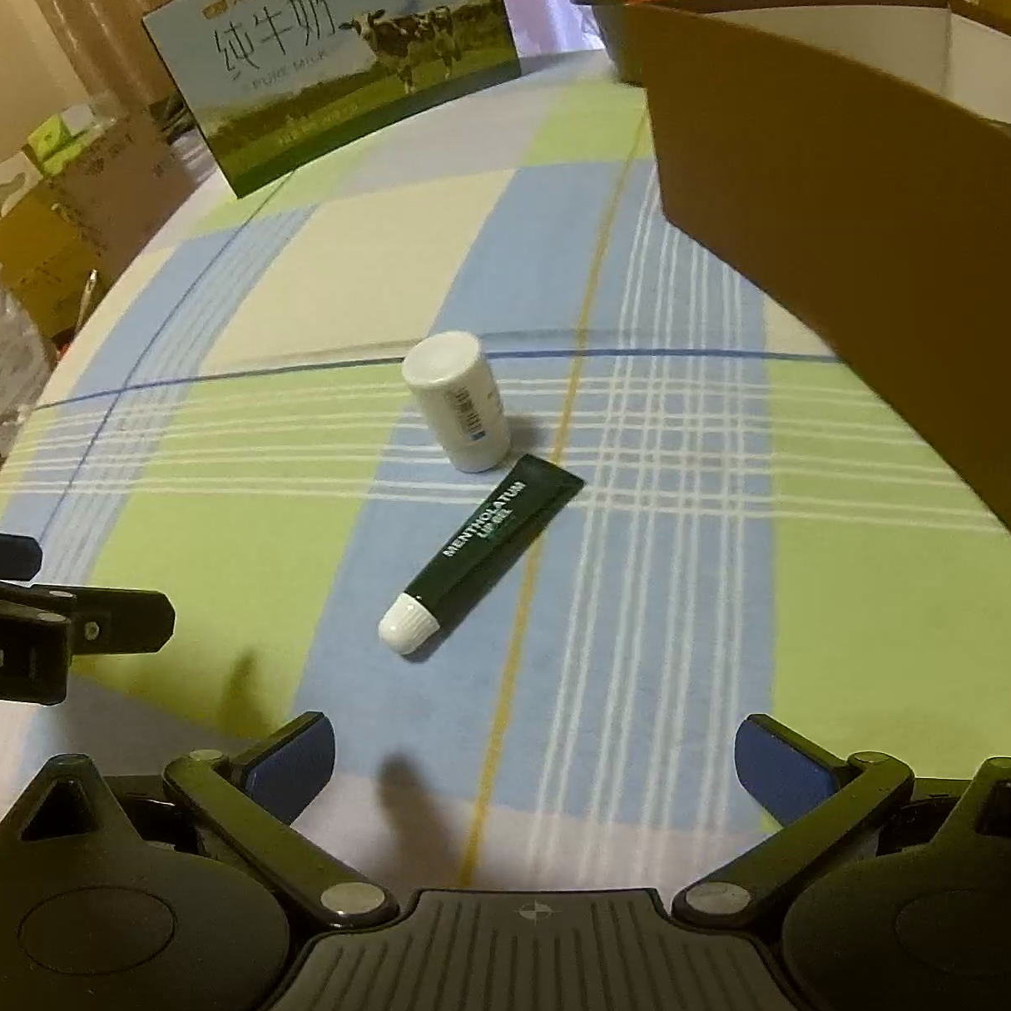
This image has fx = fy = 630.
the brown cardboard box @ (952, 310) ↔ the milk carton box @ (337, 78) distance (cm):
48.0
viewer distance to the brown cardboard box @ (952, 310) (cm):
14.2
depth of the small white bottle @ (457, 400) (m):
0.192
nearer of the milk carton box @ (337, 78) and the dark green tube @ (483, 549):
dark green tube
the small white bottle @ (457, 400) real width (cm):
2.7
